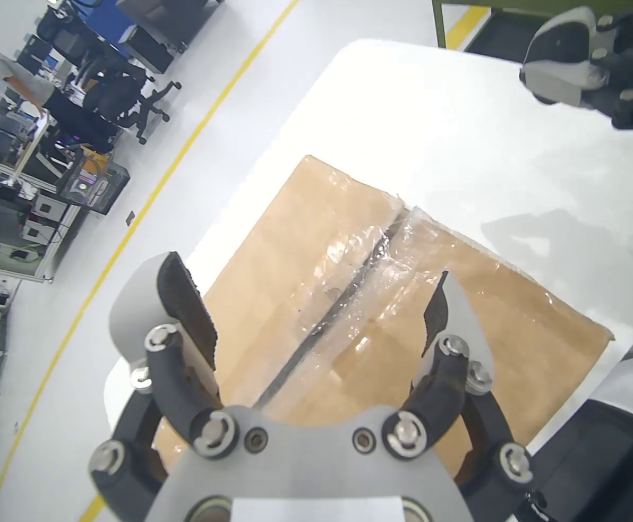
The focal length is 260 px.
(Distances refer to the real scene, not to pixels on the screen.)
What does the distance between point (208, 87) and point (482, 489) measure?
2.654m

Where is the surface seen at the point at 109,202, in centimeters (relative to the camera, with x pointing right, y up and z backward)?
(-194.7, 55.3, -226.6)

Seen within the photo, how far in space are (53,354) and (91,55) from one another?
103.09 inches

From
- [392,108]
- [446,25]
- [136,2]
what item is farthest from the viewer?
[136,2]

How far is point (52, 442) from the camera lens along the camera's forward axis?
1.794 meters

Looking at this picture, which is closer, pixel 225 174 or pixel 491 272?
pixel 491 272

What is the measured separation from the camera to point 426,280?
156 millimetres

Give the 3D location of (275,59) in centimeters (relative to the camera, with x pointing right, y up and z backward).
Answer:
(-28.2, 139.4, -169.4)

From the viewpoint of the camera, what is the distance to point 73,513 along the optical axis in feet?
4.819

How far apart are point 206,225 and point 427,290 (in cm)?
160.6

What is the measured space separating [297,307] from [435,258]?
0.103 meters

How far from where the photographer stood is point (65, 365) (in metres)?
1.969

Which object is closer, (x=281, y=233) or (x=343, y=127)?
(x=281, y=233)

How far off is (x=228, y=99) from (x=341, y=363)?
220.4cm

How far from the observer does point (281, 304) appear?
0.664ft

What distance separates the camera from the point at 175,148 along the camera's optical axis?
2.015m

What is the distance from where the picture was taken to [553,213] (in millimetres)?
268

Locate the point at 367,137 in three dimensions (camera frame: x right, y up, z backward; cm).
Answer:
(8.4, 20.2, -41.1)

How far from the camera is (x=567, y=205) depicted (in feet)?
0.863

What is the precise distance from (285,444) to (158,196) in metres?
2.310

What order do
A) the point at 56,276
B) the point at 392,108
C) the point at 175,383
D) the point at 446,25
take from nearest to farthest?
the point at 175,383
the point at 392,108
the point at 446,25
the point at 56,276

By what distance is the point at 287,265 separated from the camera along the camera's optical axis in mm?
210

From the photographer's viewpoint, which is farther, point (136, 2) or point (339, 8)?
point (136, 2)
